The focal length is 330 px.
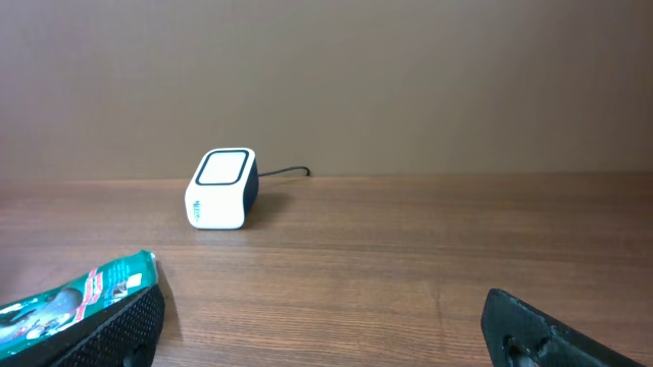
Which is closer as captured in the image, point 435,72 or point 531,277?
point 531,277

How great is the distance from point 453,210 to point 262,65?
39.1 centimetres

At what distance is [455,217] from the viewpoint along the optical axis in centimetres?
47.8

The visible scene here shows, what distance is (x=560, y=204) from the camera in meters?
0.492

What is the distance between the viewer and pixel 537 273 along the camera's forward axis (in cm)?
36.2

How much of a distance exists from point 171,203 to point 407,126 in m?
0.442

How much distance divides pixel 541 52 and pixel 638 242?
0.297m

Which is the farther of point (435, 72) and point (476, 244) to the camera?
point (435, 72)

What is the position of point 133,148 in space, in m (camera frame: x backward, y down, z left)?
(-0.671, -0.069, 0.388)

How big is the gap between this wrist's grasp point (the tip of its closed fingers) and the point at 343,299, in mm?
273

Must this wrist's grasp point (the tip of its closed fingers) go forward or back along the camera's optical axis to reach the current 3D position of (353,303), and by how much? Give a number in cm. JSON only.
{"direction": "forward", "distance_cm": 25.0}

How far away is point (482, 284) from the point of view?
35.4 centimetres

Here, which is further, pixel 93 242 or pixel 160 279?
pixel 93 242

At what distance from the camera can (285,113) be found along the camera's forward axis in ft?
1.967

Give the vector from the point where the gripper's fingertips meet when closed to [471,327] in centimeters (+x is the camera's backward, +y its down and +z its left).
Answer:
(-21.1, 10.1, -13.8)

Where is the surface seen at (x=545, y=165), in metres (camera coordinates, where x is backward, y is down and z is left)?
(-0.586, -0.030, -0.396)

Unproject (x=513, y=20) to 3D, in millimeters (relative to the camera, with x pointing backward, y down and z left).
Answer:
(-491, -242, -285)

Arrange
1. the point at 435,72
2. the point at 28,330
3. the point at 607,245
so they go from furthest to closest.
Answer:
the point at 435,72 > the point at 607,245 > the point at 28,330

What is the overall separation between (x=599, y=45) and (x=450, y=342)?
1.647 ft

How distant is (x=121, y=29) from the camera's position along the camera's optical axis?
56.3 cm

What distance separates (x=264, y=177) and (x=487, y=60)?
0.441 metres

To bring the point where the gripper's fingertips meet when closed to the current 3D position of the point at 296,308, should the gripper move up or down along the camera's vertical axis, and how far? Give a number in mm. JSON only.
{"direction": "down", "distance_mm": 97}

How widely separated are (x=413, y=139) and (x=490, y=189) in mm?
153

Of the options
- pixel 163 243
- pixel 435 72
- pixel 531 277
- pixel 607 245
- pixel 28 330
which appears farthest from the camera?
pixel 435 72

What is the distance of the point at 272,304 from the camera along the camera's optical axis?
0.351 meters

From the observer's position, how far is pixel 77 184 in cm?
71.0

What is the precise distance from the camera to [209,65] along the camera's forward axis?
575mm
